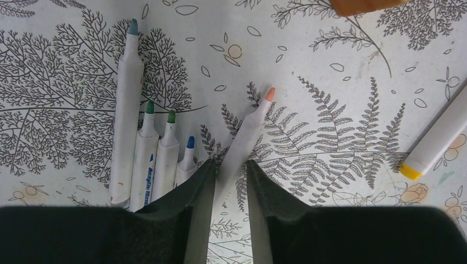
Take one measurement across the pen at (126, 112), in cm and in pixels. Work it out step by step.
Physical span ≈ 1.2 cm
Opposite edges: (115, 111), (138, 114)
Span in pixels = √((138 - 115)² + (114 - 111)²) = 23 px
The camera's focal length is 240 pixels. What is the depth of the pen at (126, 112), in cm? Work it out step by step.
Distance = focal length × physical span / span in pixels = 240 × 1.2 / 23 = 12.5 cm
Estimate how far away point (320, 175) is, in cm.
15.9
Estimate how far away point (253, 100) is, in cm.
13.8
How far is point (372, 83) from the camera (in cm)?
13.8
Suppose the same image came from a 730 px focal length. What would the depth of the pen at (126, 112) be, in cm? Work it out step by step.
Distance = focal length × physical span / span in pixels = 730 × 1.2 / 23 = 38.1 cm
